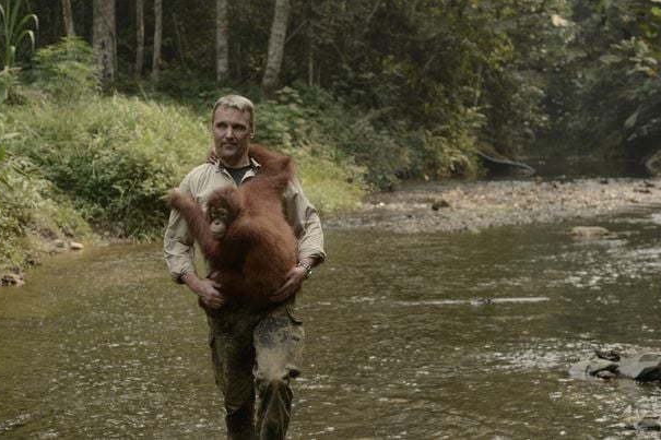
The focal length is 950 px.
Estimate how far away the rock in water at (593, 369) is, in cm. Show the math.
Opposite edges: (568, 370), (618, 364)
Real size ≈ 31.0 cm
Size in the image = √((618 − 568)² + (370 − 364)²) = 50 px
Depth = focal length × real size / size in the image = 950 × 31.0 / 50 = 589.0 cm
